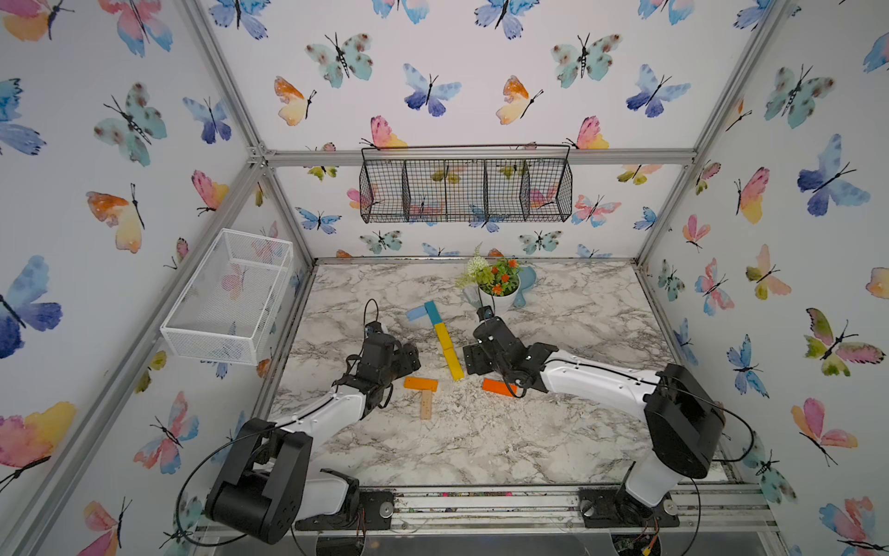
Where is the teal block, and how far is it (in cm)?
(430, 306), 111.1 cm
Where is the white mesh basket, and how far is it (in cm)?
(236, 289), 89.3 cm
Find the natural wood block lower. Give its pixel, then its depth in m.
(426, 394), 0.916 m
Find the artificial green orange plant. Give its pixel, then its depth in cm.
(498, 278), 98.3 cm
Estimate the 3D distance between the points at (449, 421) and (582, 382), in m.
0.439
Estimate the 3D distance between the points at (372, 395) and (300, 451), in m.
0.224
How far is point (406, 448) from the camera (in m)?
0.841
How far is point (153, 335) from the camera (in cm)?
58.4
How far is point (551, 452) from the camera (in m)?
0.836
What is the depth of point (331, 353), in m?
1.011
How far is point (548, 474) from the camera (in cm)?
80.7
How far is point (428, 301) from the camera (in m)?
1.117
